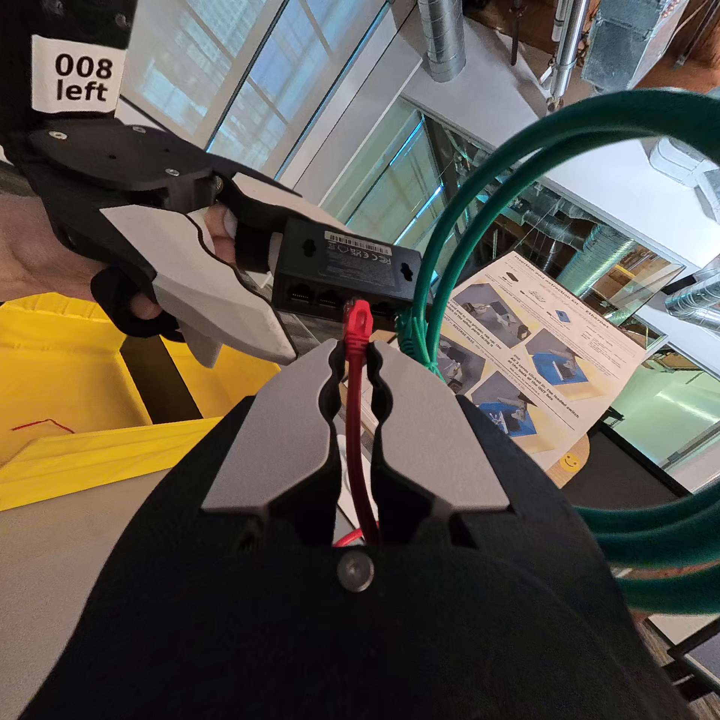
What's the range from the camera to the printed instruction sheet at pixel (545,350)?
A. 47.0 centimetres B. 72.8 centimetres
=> A.
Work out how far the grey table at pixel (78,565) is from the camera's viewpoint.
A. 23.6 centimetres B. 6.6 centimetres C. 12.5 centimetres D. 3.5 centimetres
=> A.
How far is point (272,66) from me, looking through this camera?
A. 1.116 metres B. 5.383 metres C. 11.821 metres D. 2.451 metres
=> D.
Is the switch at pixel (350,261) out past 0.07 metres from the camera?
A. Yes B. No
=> A.
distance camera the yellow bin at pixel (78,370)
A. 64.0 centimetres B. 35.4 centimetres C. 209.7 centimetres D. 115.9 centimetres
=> B.
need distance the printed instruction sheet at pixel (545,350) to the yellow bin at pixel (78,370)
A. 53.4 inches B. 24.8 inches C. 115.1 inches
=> B.
